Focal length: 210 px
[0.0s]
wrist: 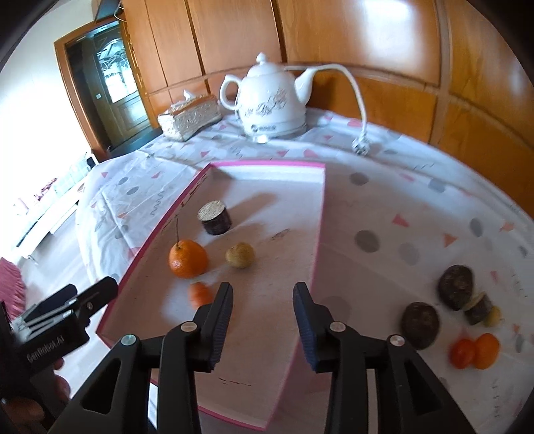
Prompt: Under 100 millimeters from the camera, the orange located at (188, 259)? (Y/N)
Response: N

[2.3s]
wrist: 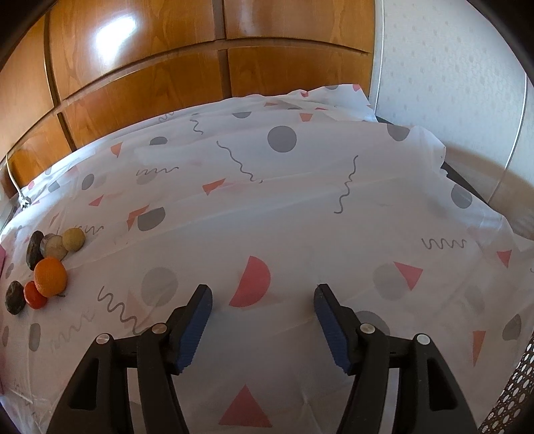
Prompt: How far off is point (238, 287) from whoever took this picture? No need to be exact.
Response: Close to 126 millimeters.

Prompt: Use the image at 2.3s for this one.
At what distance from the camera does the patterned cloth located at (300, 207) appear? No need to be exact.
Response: Roughly 171 millimeters from the viewpoint.

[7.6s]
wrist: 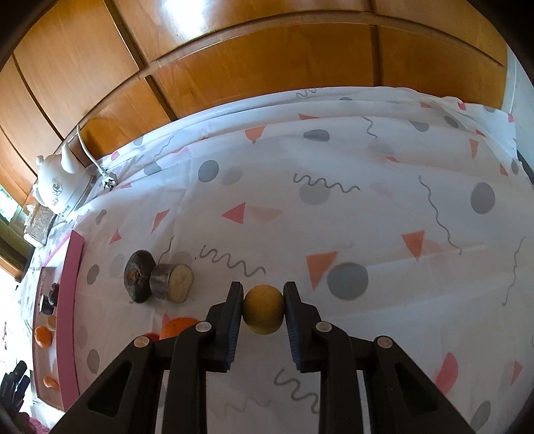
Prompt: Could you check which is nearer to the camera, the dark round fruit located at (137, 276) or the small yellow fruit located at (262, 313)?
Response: the small yellow fruit

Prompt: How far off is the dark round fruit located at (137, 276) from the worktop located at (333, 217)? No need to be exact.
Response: Close to 183 millimeters.

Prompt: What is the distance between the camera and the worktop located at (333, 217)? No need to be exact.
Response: Estimated at 169 millimeters.

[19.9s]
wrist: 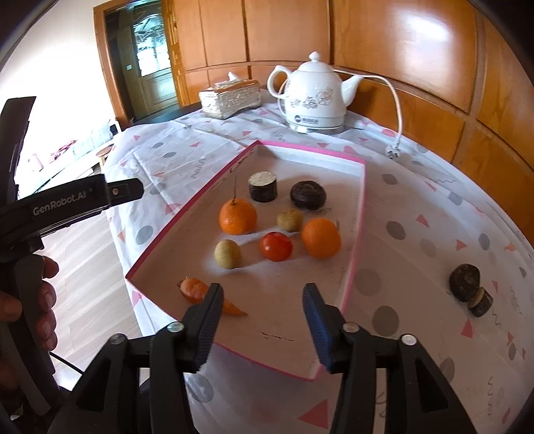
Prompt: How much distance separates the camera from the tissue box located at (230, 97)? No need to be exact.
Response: Depth: 504 millimeters.

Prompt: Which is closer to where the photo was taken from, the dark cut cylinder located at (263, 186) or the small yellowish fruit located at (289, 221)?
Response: It's the small yellowish fruit.

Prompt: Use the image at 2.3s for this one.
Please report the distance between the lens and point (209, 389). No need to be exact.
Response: Point (209, 389) sits about 83 millimeters away.

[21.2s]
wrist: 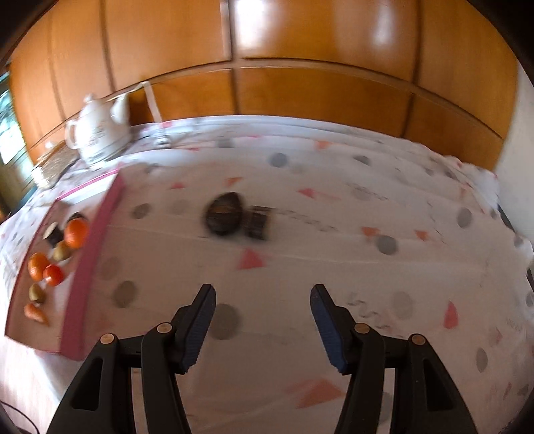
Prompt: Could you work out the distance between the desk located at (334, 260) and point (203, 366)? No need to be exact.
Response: My estimate is 150 millimeters.

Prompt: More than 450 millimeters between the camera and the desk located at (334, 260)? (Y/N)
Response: N

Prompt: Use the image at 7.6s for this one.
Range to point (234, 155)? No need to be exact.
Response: Its depth is about 236 millimeters.

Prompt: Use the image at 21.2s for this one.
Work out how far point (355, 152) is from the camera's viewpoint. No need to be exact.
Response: Around 293 millimeters.

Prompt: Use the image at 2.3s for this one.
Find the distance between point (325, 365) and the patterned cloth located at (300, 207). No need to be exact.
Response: approx 123 millimeters

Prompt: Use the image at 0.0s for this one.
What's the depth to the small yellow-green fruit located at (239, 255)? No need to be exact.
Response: The small yellow-green fruit located at (239, 255) sits about 193 millimeters away.

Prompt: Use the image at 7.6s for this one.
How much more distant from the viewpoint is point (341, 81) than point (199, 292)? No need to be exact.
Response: It's 90 millimeters deeper.

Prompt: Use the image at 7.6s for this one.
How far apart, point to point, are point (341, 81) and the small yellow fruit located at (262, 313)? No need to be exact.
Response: Looks like 353 millimeters.

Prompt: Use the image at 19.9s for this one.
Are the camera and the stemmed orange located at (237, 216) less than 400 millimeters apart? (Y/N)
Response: Y

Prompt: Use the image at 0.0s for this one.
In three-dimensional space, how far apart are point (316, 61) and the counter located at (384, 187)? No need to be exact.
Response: It's about 346 millimeters.

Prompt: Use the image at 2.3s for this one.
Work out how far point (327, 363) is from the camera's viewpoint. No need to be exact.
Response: About 91 millimeters.

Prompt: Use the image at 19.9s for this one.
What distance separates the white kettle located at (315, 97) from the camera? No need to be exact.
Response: Somewhere near 352 millimeters.

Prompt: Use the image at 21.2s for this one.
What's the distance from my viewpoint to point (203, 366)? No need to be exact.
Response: Estimated at 124 millimeters.

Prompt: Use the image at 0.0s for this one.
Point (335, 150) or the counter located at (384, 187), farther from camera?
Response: The more distant is point (335, 150).

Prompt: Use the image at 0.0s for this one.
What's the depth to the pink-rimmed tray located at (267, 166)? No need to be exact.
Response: It's about 292 millimeters away.

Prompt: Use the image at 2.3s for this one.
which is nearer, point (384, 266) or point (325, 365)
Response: Point (325, 365) is nearer.

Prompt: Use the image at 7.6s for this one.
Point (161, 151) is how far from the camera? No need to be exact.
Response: 313 millimeters, roughly.

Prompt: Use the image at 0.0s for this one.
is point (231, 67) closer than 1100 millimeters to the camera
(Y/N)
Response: Y

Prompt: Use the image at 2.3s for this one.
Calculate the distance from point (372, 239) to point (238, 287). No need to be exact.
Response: About 108 millimeters.

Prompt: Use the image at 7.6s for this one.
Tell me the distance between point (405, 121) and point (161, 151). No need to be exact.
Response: Somewhere around 373 millimeters.

